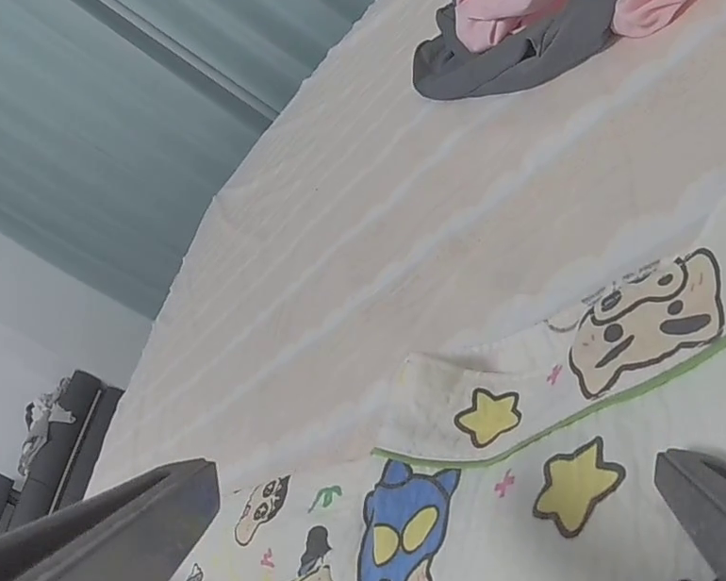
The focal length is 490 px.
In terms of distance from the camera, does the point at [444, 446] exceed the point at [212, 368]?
Nope
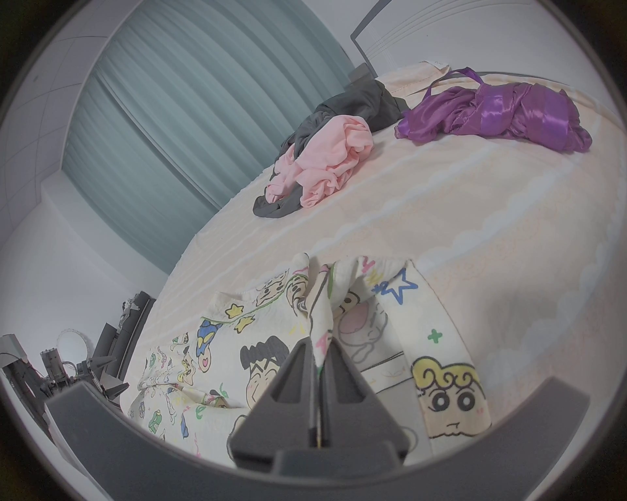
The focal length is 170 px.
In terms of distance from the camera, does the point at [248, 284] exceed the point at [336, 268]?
Yep
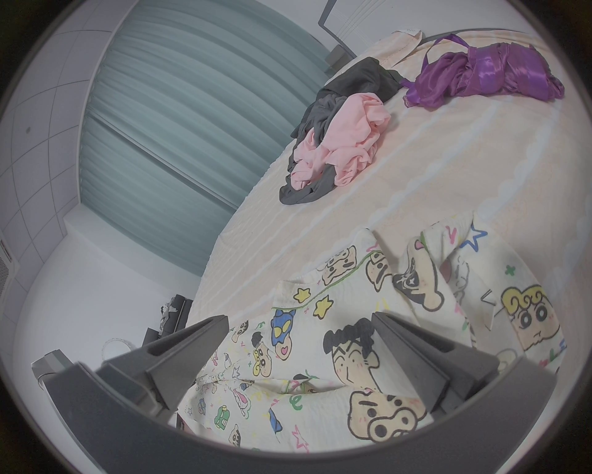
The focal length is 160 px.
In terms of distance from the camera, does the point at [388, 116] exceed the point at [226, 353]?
Nope
